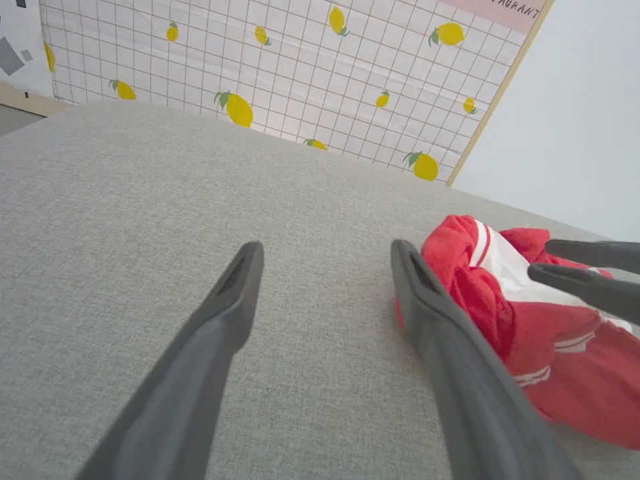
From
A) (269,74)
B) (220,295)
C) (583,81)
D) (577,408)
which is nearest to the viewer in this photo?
(220,295)

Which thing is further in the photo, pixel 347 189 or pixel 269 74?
pixel 269 74

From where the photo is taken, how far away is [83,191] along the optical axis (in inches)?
10.17

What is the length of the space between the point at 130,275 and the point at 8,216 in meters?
0.11

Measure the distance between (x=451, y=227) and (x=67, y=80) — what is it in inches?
45.81

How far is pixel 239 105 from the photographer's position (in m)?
0.92

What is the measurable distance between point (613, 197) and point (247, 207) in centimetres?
148.4

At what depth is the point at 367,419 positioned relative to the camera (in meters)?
0.19

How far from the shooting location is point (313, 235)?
0.29 metres

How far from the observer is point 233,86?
2.895 ft

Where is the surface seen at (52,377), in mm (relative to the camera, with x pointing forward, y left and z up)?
(158, 135, -69)

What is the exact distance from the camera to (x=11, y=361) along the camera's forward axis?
0.516 feet

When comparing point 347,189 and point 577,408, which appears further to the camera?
point 347,189

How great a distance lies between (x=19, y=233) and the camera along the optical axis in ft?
0.69

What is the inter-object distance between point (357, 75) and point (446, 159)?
360mm

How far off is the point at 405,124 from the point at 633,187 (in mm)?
959

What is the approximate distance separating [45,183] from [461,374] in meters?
0.33

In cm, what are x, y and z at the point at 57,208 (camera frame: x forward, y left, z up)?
(23.7, 19.9, 2.4)

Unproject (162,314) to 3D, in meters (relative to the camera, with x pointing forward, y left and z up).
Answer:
(0.196, 0.096, -0.045)

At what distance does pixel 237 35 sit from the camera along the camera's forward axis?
2.647ft

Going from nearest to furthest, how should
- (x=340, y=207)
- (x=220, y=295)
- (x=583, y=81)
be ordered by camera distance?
(x=220, y=295) < (x=340, y=207) < (x=583, y=81)

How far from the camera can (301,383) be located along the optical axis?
0.19m

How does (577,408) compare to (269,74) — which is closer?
(577,408)
